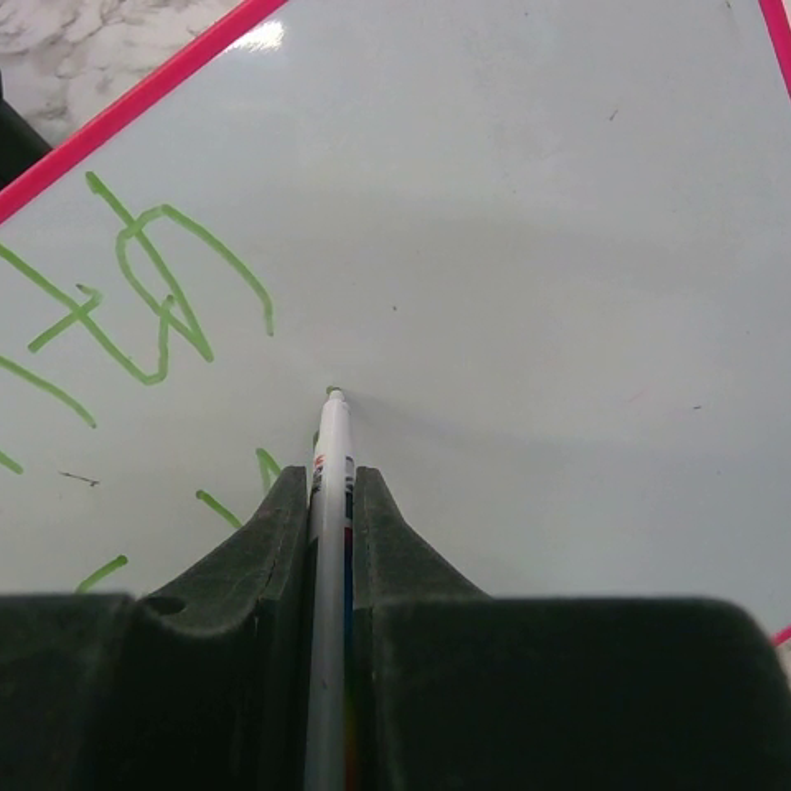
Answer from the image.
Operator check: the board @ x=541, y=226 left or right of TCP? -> Looks like right.
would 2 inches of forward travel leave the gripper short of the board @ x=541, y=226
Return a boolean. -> true
